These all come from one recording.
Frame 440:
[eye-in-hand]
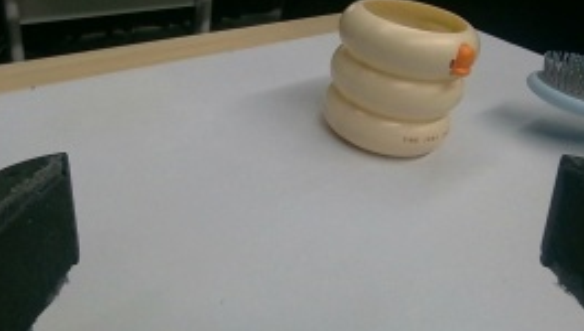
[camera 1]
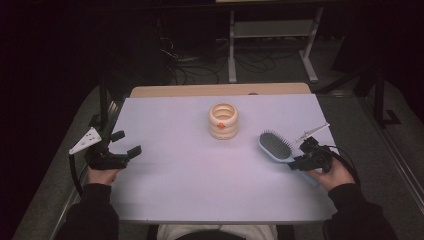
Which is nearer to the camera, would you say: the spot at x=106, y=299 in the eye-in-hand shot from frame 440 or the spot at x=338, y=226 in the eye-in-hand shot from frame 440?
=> spot at x=106, y=299 in the eye-in-hand shot from frame 440
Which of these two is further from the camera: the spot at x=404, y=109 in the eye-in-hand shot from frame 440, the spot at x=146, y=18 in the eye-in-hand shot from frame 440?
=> spot at x=146, y=18 in the eye-in-hand shot from frame 440
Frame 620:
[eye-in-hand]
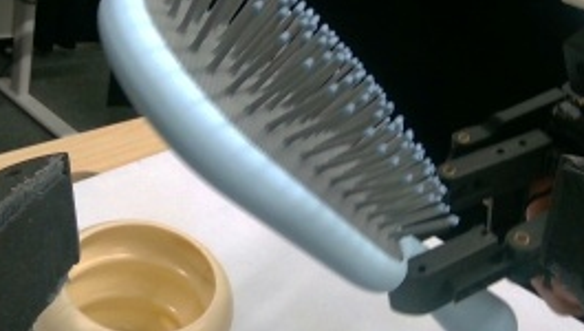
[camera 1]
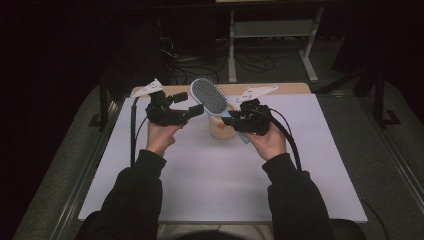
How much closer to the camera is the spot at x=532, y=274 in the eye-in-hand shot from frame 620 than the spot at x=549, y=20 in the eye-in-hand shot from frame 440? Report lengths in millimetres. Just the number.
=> 992
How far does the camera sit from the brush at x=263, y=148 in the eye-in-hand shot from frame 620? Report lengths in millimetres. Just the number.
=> 104
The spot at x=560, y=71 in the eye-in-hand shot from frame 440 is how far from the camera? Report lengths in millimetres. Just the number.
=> 433
